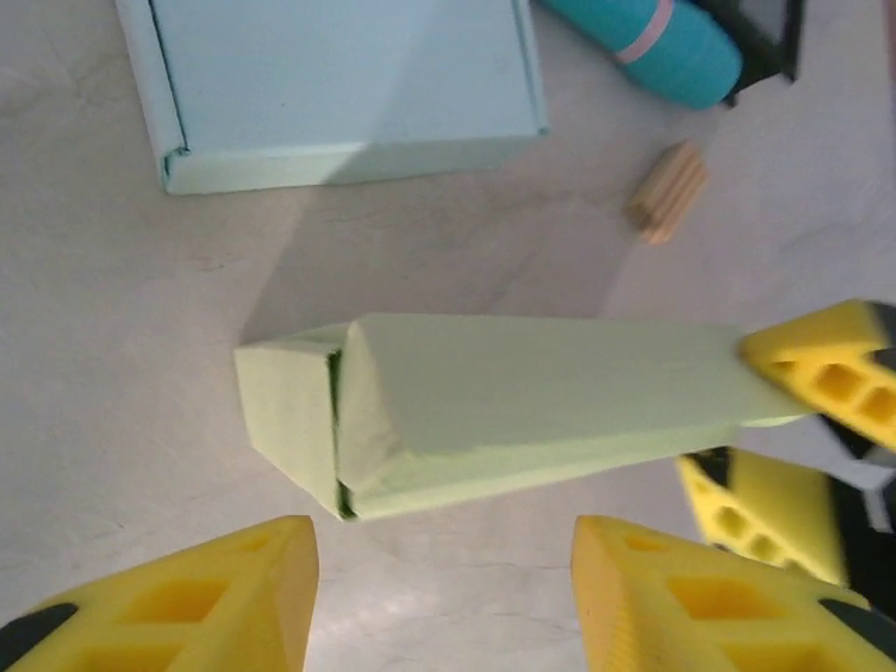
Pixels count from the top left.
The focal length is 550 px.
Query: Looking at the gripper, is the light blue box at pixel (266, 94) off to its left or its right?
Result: left
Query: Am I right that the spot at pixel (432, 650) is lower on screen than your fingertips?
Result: Yes.
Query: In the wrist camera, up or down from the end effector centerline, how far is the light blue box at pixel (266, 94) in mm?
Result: Approximately 66 millimetres up.
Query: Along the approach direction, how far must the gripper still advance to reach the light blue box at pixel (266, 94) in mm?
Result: Approximately 126 millimetres.
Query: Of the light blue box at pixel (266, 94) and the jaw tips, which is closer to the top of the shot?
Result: The light blue box at pixel (266, 94) is closer to the top edge than the jaw tips.
